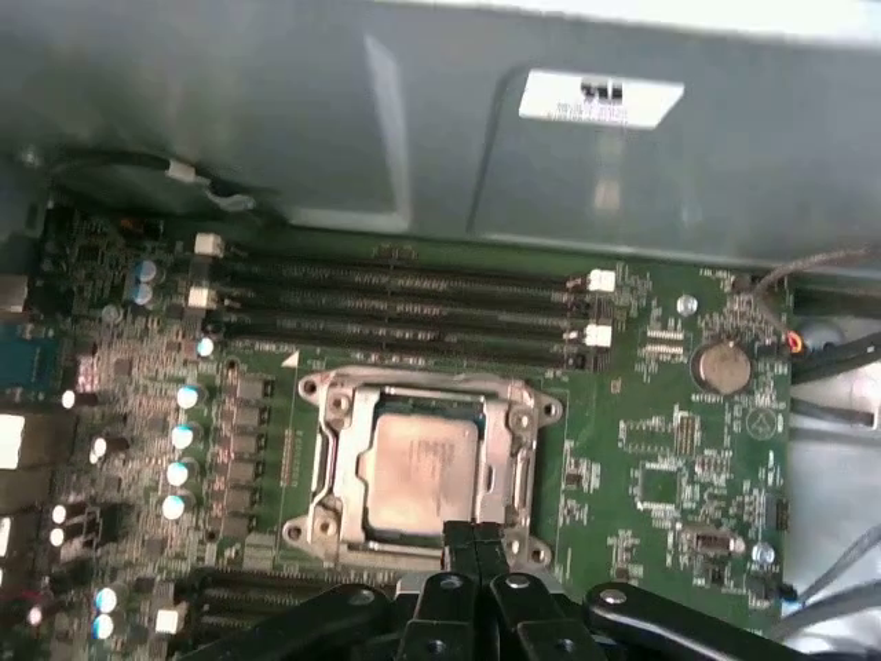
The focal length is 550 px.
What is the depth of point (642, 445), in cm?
21.4
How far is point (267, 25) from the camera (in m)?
0.10
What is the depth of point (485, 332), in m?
0.21
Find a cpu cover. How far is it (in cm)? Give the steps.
Position in the image: (347, 468)
Opposite edges: (313, 460), (533, 480)
Span in the image = √((533 - 313)² + (480 - 460)²) = 221 px
True span ≈ 8.3 cm
Distance = focal length · true span / span in the image = 550 · 8.3 / 221 = 20.7 cm
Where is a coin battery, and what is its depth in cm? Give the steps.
Position in the image: (719, 366)
Opposite edges: (695, 381), (747, 355)
Span in the image = √((747 - 695)² + (381 - 355)²) = 58 px
True span ≈ 2.2 cm
Distance = focal length · true span / span in the image = 550 · 2.2 / 58 = 20.9 cm
